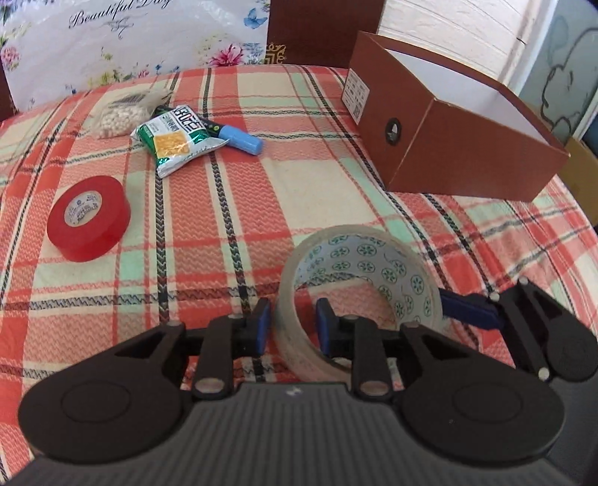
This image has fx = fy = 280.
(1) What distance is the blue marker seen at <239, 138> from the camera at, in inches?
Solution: 9.1 inches.
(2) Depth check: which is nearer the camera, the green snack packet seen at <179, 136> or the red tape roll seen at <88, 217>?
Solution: The red tape roll.
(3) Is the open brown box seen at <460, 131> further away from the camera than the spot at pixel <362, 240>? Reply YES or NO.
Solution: YES.
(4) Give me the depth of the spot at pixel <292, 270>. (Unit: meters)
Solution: 0.129 meters.
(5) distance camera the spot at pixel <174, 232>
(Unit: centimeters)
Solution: 18.0 centimeters.
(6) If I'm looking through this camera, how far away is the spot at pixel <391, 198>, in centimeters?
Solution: 24.0 centimeters.
